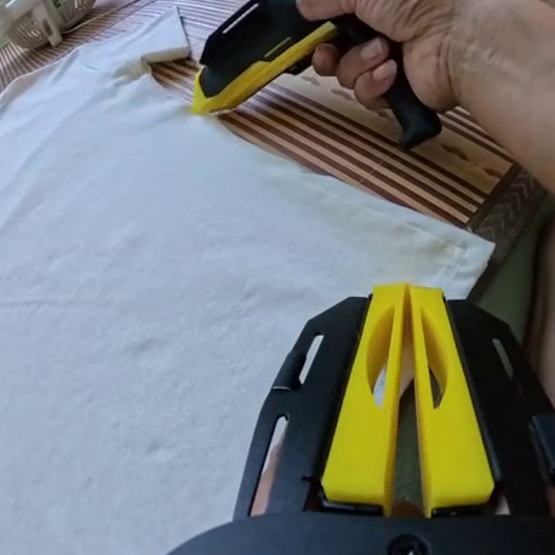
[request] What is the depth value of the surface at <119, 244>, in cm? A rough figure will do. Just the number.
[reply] 38
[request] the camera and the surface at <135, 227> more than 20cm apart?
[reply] yes
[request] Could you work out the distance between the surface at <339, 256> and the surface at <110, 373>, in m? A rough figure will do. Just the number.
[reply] 0.25
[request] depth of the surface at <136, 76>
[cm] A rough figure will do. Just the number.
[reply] 54
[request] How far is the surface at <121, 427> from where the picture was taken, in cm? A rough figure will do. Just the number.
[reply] 30
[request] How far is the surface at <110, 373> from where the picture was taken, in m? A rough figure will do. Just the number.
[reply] 0.32
